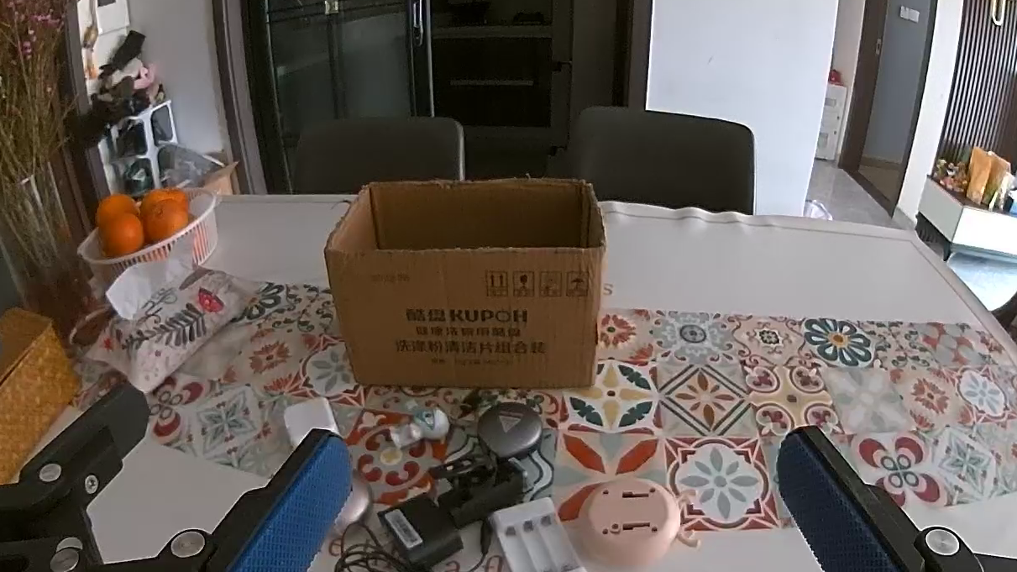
Q: Find the true width of the open cardboard box. (in centimeters) Digits only.
A: 22.9
Q: Find the true width of the dark round case. (in centimeters) Digits only.
A: 5.5
Q: Could you check which is nearer to the camera, the white battery holder or the open cardboard box?
A: white battery holder
